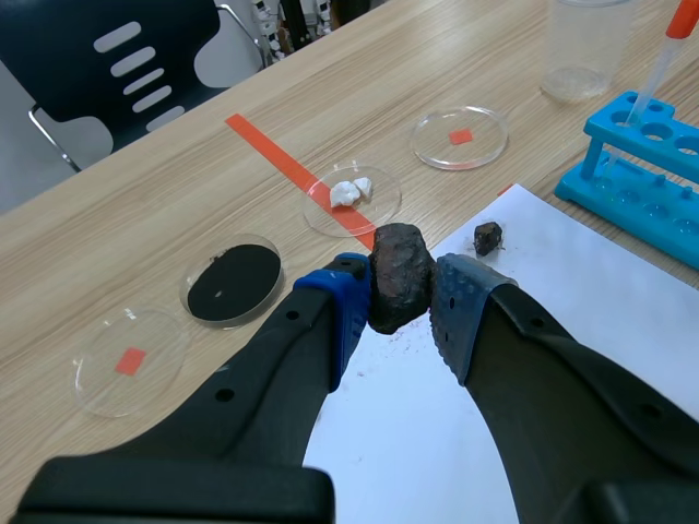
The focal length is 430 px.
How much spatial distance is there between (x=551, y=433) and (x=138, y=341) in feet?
1.041

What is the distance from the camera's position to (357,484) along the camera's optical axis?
0.242 meters

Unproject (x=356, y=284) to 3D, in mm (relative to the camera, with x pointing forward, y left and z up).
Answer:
(124, -1, -4)

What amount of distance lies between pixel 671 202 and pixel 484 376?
280 mm

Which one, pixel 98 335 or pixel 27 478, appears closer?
pixel 27 478

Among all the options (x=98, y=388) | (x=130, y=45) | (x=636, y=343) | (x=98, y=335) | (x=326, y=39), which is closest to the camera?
(x=636, y=343)

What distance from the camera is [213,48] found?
1.537 meters

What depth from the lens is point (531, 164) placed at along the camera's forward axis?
1.206 ft

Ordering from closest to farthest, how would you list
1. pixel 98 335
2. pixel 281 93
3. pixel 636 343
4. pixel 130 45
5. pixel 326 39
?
pixel 636 343 < pixel 98 335 < pixel 281 93 < pixel 326 39 < pixel 130 45

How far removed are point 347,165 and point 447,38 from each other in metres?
0.243

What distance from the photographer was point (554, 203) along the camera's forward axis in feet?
1.107

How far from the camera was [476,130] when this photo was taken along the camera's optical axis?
405 mm

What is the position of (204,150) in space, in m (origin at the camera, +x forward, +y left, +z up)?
(0.465, 0.161, 0.130)

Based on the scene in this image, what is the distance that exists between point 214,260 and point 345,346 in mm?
266

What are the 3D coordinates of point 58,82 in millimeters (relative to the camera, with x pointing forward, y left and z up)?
(809, 561, 358)

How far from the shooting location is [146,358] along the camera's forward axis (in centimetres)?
31.7

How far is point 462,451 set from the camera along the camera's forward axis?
0.243 meters

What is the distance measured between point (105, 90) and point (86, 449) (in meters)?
0.857

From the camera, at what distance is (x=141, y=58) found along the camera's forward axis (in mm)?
915

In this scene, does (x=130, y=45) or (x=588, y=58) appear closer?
(x=588, y=58)

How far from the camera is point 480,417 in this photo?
252mm

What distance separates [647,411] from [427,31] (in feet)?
1.867

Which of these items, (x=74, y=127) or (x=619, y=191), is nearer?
(x=619, y=191)
